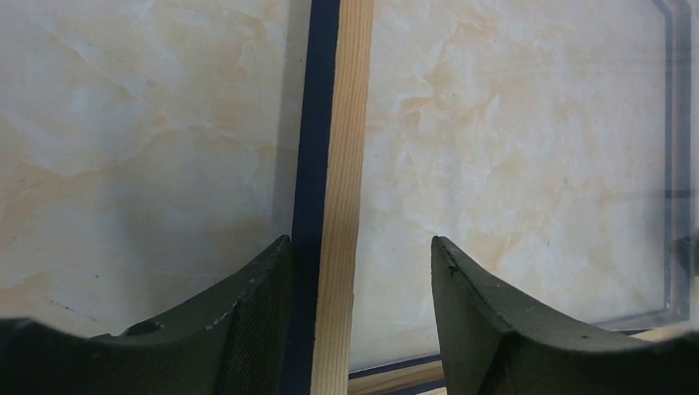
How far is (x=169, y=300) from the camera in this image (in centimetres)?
13.2

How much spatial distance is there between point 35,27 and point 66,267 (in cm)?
6.3

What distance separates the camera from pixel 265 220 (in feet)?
0.50

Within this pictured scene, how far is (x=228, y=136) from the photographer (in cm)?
14.3

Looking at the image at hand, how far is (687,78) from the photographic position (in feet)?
1.45

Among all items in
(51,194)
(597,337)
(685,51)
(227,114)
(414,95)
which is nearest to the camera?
(597,337)

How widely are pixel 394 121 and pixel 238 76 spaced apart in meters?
0.07

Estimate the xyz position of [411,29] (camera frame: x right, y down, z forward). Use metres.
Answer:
(0.029, -0.078, 0.197)

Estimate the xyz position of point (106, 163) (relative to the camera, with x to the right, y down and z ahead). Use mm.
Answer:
(-68, -10, 122)

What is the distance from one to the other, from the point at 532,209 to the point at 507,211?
0.091 ft

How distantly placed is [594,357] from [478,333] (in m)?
0.04

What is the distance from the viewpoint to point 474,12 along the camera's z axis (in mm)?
226

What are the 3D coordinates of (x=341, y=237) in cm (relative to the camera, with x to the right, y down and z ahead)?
(-0.3, 1.4, 15.6)

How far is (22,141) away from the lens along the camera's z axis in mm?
111

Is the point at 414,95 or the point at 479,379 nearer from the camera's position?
the point at 479,379

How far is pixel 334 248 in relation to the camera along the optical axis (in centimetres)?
15.4

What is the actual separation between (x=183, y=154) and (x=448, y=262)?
0.283 ft

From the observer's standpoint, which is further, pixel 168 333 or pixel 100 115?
pixel 100 115

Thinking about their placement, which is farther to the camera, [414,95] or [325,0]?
[414,95]

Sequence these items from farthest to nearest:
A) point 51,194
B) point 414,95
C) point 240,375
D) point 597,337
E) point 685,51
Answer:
point 685,51 → point 414,95 → point 51,194 → point 240,375 → point 597,337

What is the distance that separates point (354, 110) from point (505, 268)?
0.14 meters

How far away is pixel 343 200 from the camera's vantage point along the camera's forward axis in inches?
6.19

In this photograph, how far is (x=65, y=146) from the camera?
0.12 metres
